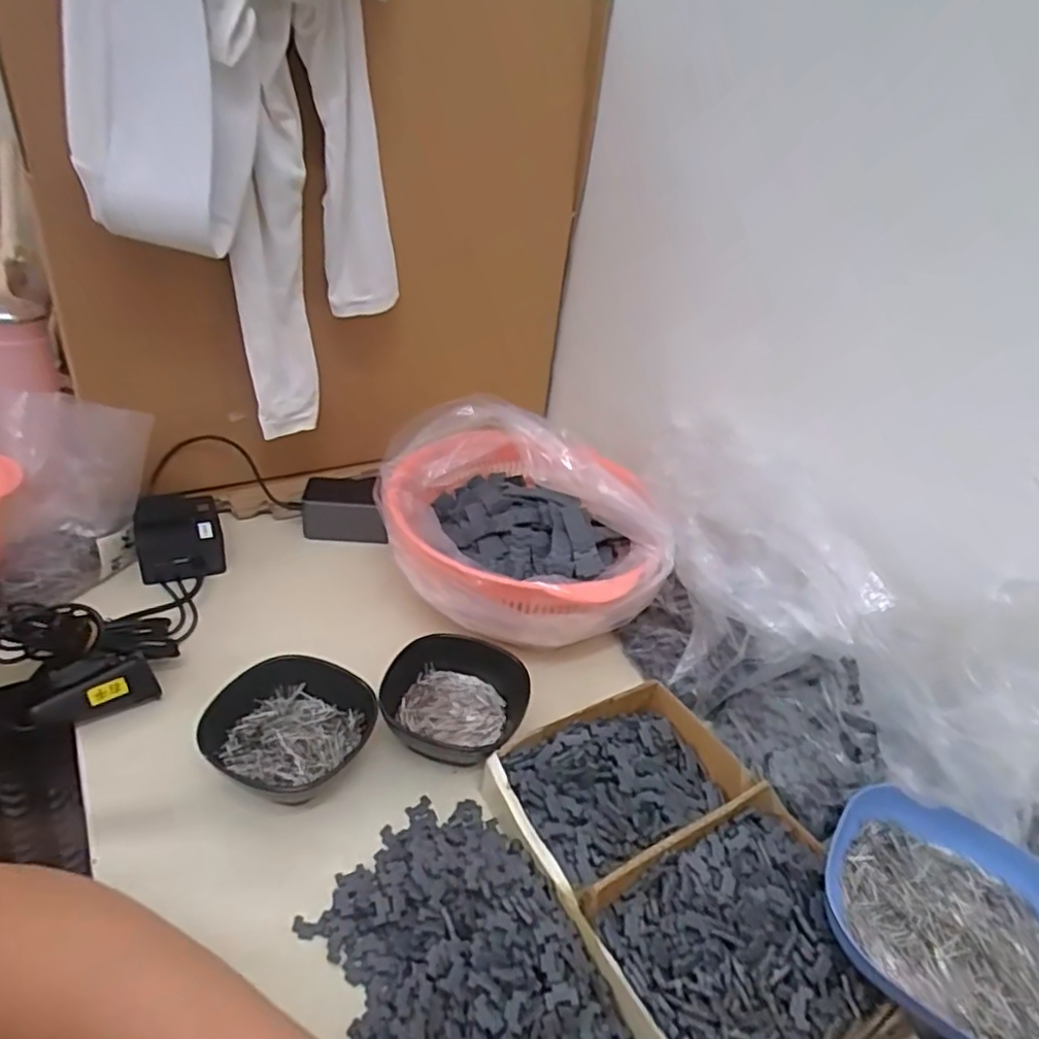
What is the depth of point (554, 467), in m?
0.567
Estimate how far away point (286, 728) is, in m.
0.455
